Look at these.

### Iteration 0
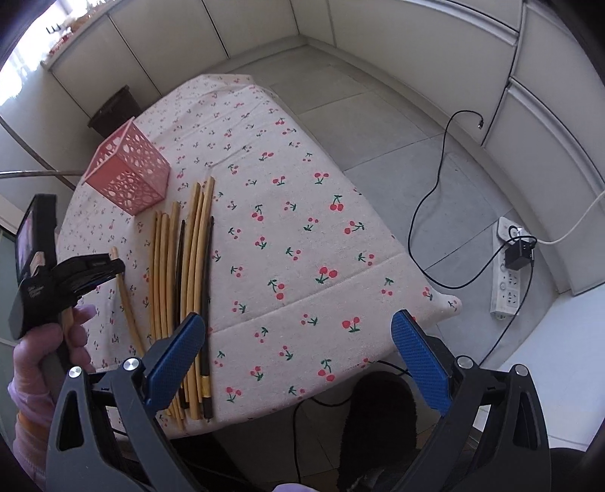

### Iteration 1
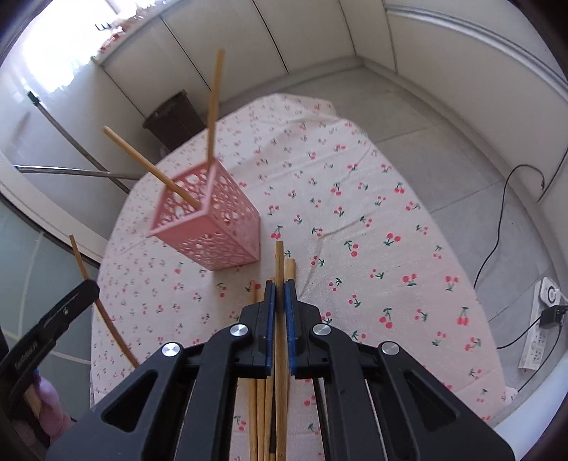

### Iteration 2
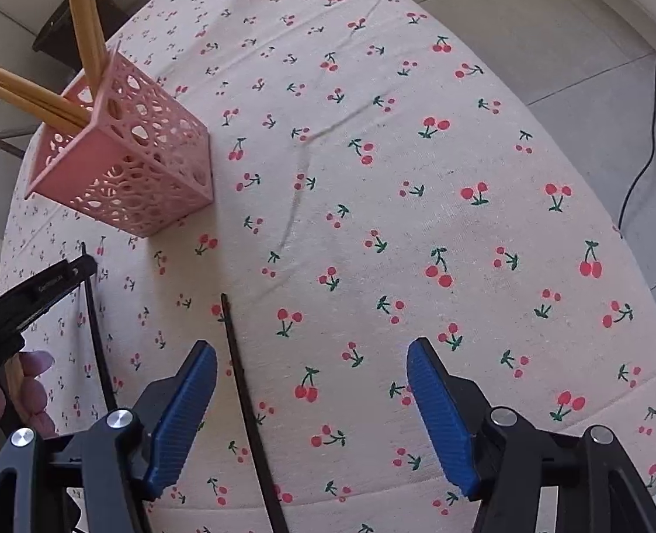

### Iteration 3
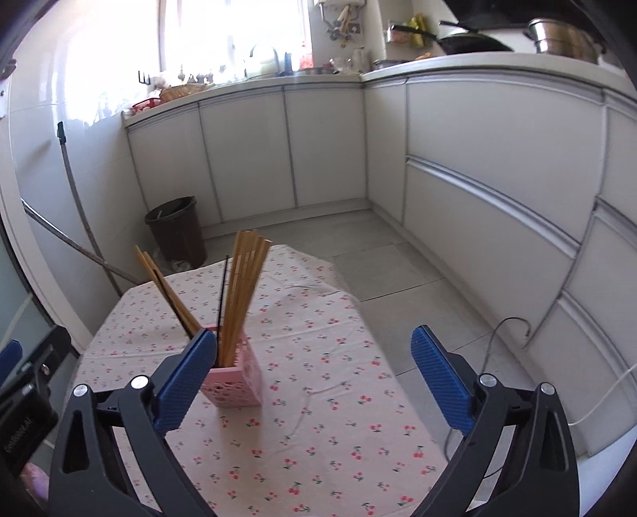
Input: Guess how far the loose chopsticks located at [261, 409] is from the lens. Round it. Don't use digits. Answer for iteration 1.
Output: Sixteen centimetres
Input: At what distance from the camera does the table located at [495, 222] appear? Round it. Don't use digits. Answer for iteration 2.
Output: Sixteen centimetres
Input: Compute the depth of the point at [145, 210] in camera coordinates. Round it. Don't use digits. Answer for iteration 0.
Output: Twenty-seven centimetres
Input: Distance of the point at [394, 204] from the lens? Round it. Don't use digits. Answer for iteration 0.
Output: Forty-eight centimetres
